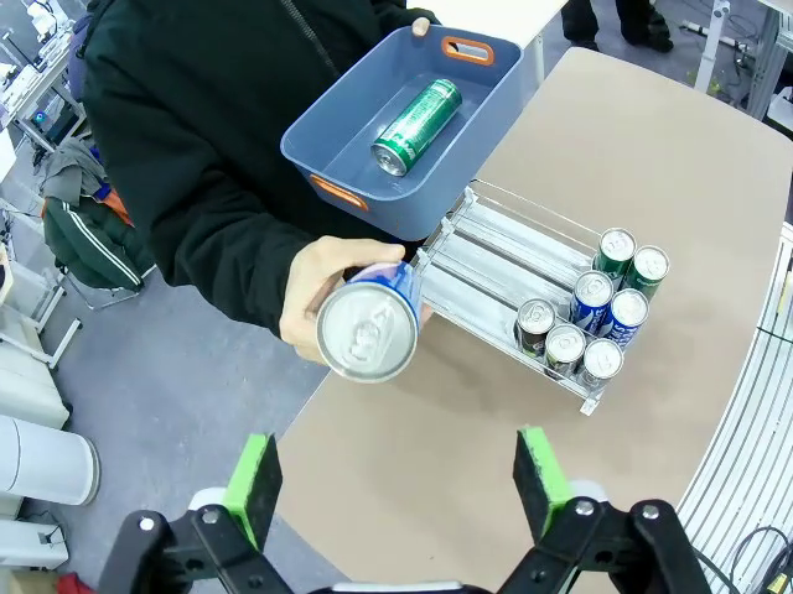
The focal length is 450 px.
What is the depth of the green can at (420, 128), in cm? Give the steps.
Actual size ≈ 5.1 cm
Endpoints: (402, 112), (433, 139)
Apparent size = √((433 - 402)² + (139 - 112)²) = 41 px
Depth = focal length × actual size / apparent size = 450 × 5.1 / 41 = 56.0 cm
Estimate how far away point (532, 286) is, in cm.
71.1
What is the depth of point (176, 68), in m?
0.459
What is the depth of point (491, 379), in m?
0.677
